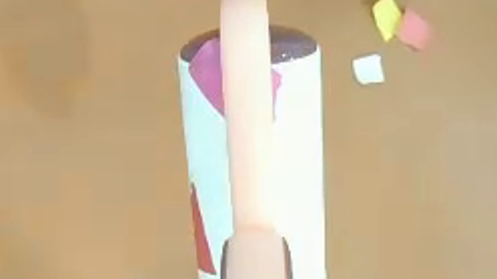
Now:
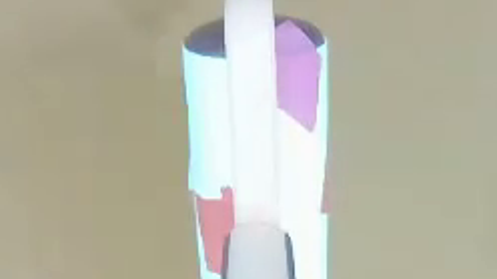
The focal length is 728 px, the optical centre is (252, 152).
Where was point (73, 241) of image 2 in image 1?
out of view
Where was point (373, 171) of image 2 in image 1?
hidden
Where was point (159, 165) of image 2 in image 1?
out of view
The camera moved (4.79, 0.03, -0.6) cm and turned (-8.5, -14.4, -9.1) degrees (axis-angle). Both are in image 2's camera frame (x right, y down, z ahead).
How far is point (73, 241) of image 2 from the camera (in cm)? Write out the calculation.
Match in image 1: out of view, so can't triangulate
Depth by eye ≈ 43.7 cm
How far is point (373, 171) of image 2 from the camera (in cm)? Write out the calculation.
Match in image 1: hidden, so can't triangulate
Depth by eye ≈ 46.0 cm
